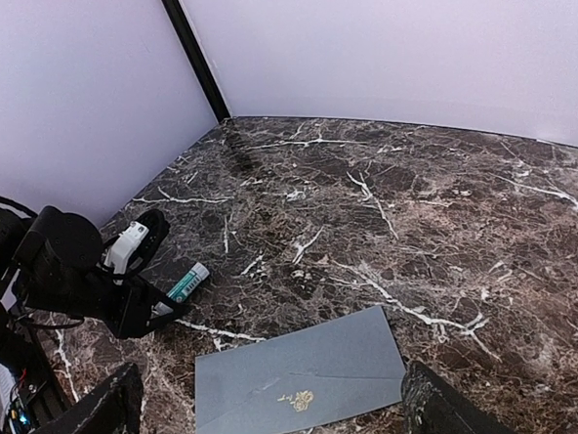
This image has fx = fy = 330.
Prompt: For this image, is the camera closer to the spot at pixel (62, 395) or not, when compared with the spot at pixel (418, 397)? True or false?
Response: False.

Prompt: Distance between the spot at pixel (390, 29) and the spot at pixel (418, 397) please
Answer in inches. Round it. Tell me briefly.
Response: My estimate is 23 in.

Prompt: Could you tell me how far apart the spot at pixel (497, 398) and the spot at pixel (248, 284) really are, in inches? Round it. Tell me briefly.
Response: That's roughly 13 in.

